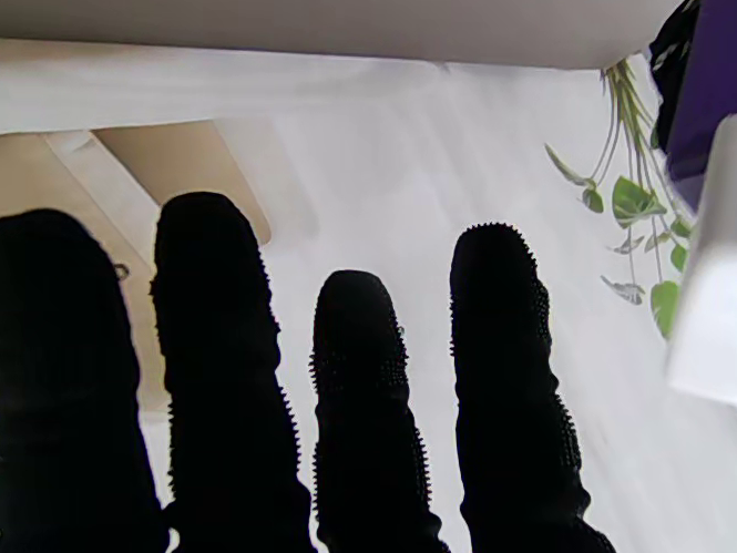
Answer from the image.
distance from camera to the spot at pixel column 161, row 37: 45.8 centimeters
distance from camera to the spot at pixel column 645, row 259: 79.4 centimeters
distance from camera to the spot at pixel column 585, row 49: 80.7 centimeters
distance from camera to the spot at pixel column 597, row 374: 65.7 centimeters
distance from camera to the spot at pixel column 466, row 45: 67.7 centimeters
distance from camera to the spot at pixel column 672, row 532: 61.9 centimeters
